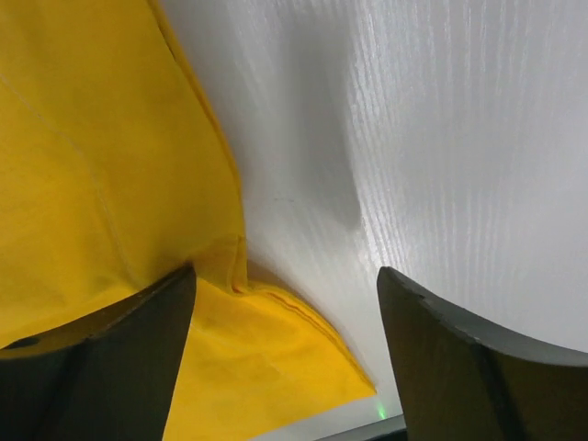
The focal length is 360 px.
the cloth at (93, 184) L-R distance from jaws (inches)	left by 2.3
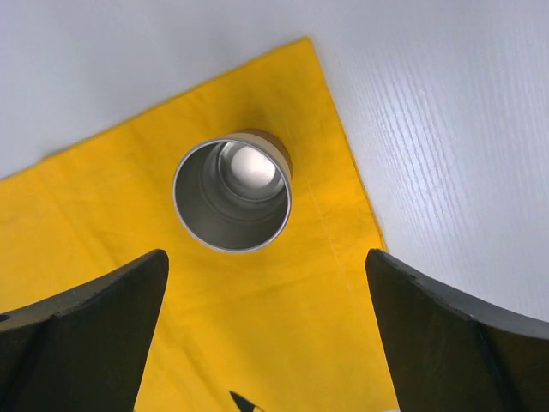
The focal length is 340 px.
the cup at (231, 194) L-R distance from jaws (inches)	left by 1.4
